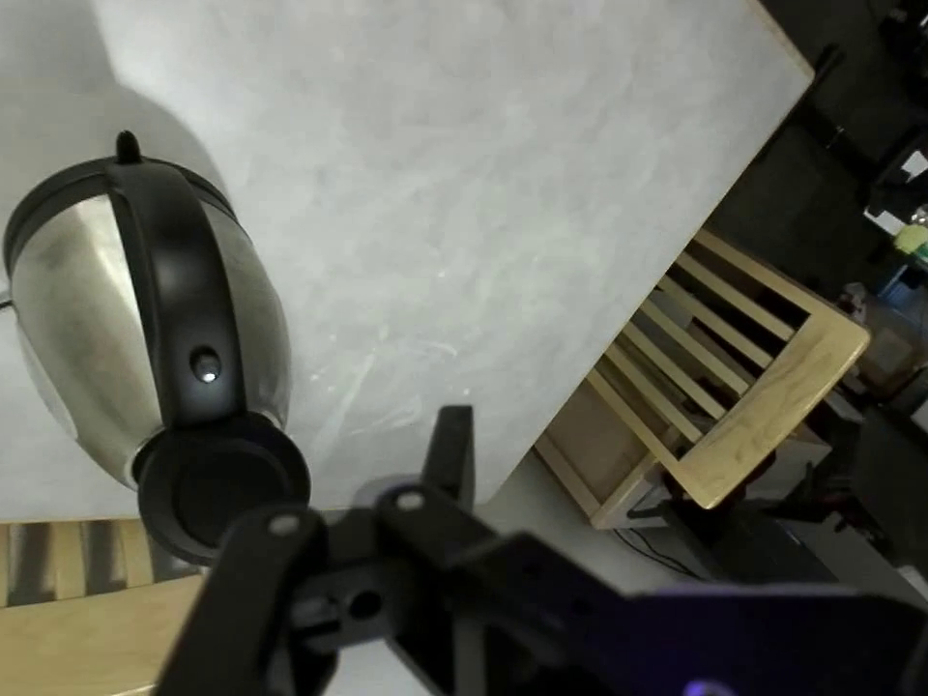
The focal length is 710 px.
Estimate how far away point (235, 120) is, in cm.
51.8
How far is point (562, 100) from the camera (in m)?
0.664
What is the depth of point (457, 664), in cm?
9.9
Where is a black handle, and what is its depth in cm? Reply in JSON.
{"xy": [170, 245], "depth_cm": 33.7}
